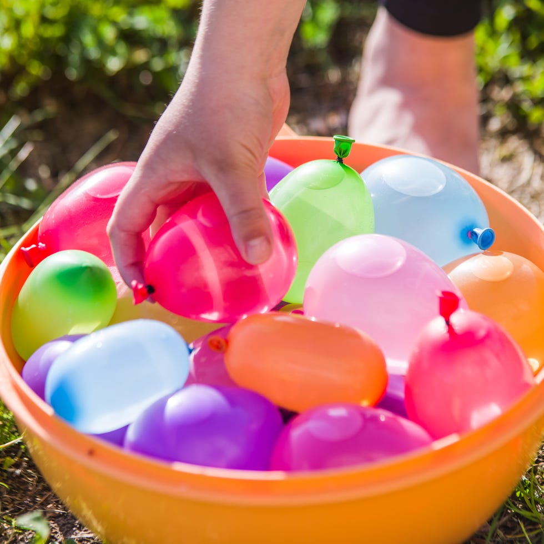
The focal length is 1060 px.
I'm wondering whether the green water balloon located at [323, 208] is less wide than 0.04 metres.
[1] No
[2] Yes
[1]
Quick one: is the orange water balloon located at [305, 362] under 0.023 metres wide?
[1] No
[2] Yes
[1]
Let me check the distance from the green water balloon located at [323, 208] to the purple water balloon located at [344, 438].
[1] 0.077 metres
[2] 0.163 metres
[2]
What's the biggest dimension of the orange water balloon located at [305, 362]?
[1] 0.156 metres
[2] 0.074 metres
[2]
